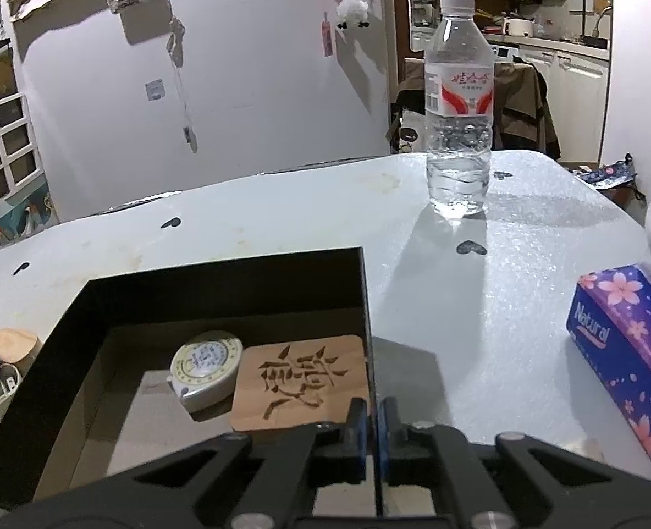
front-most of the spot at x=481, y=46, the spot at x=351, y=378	The spot at x=351, y=378
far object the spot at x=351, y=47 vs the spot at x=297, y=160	The spot at x=297, y=160
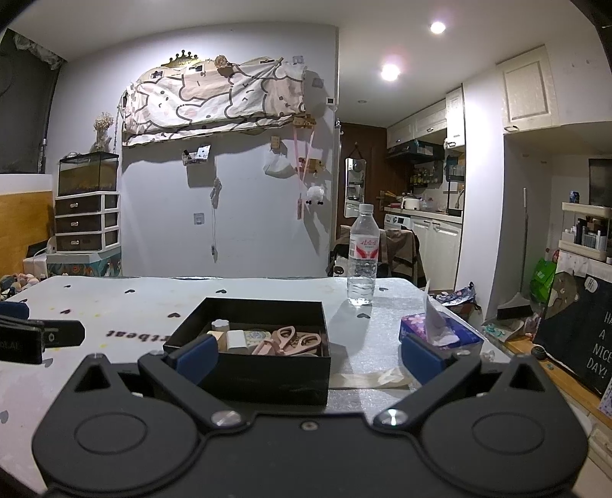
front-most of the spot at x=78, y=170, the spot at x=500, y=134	The spot at x=78, y=170
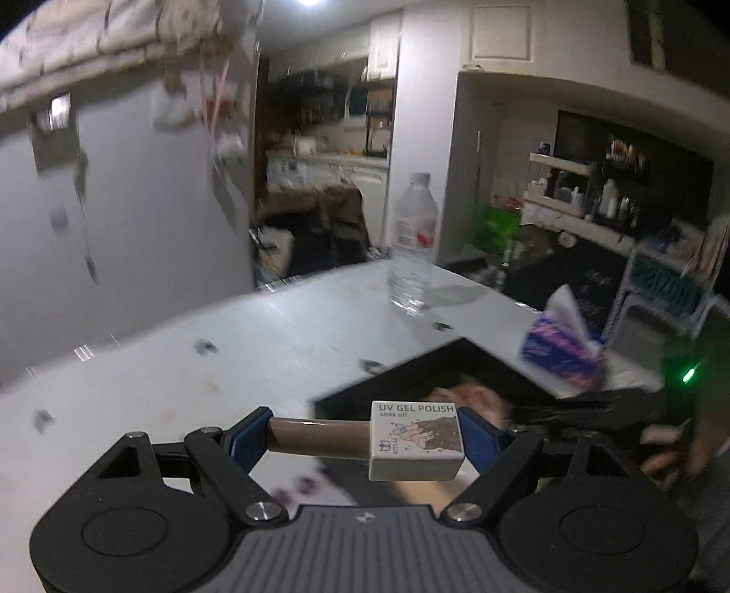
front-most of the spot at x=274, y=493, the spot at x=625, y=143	The spot at x=274, y=493
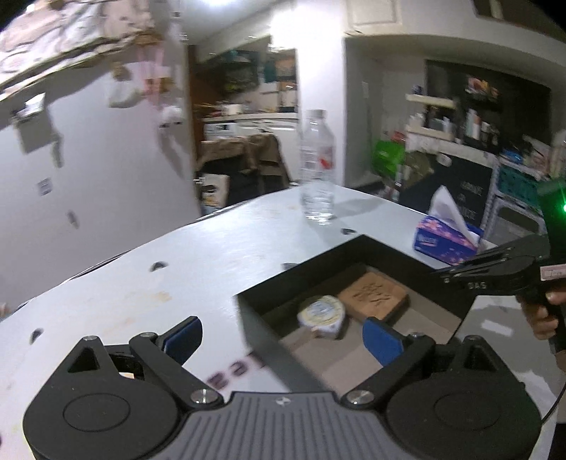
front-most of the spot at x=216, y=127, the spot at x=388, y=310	The spot at x=388, y=310
